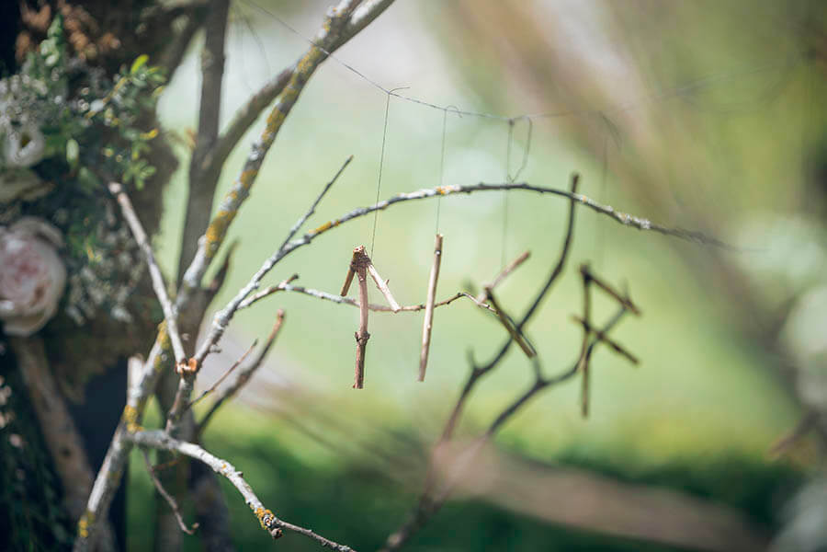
> In the real world, how long is the hanging twig ornament located at 364,308?
a: 5 inches
b: 3 inches
b
> I'm curious how wide the hanging twig ornament located at 364,308 is. Roughly is fine.
1 inch
> What's the depth to the thin string located at 379,171?
a: 22 inches
b: 105 inches
c: 37 inches
d: 62 inches
a
> Which of these is closer to the viewer: the tree branch located at 152,270 or the hanging twig ornament located at 364,308?
a: the tree branch
b: the hanging twig ornament
b
